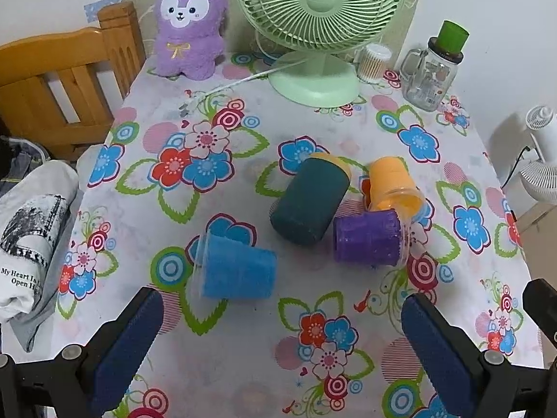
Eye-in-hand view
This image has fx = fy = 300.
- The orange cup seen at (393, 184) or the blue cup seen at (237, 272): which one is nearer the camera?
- the blue cup
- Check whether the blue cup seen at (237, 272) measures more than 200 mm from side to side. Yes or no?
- no
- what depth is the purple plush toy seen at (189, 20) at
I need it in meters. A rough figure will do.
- 0.41 m
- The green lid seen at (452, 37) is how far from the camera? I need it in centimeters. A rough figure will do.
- 39 cm
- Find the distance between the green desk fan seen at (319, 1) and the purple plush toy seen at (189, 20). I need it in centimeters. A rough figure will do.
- 25 cm
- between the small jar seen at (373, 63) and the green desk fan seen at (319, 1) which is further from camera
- the small jar
